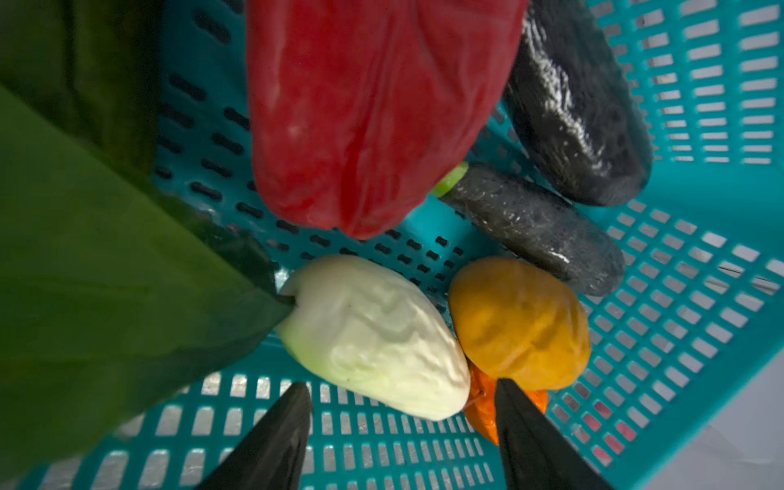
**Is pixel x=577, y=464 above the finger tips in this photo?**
No.

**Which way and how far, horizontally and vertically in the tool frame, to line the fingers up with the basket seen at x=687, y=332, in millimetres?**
Move the gripper 171 millimetres to the right and 29 millimetres down.

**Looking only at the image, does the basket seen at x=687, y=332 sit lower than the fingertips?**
No.

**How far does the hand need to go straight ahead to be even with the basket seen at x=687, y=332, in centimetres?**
6 centimetres forward.

